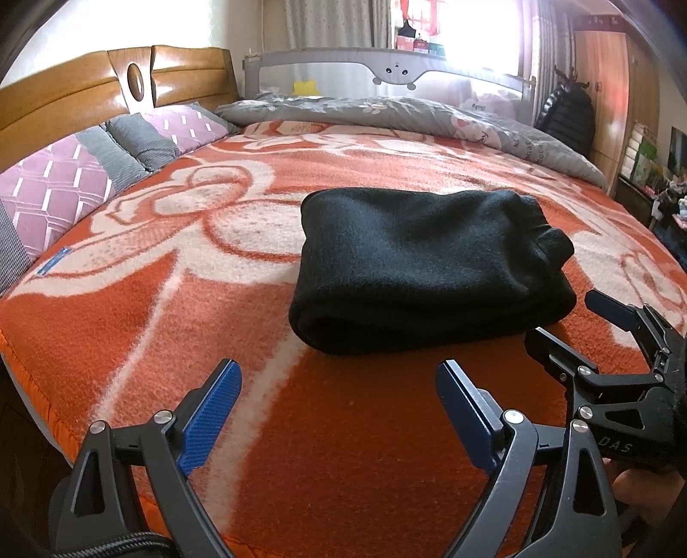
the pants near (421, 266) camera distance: 15.9 centimetres
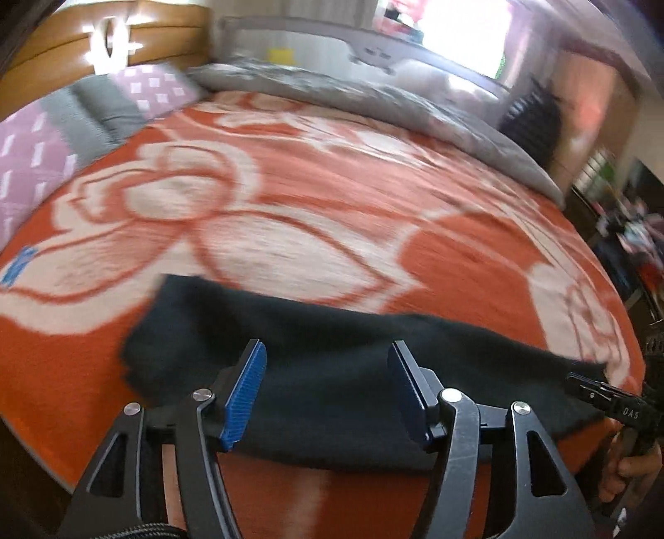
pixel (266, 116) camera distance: 74.7 centimetres
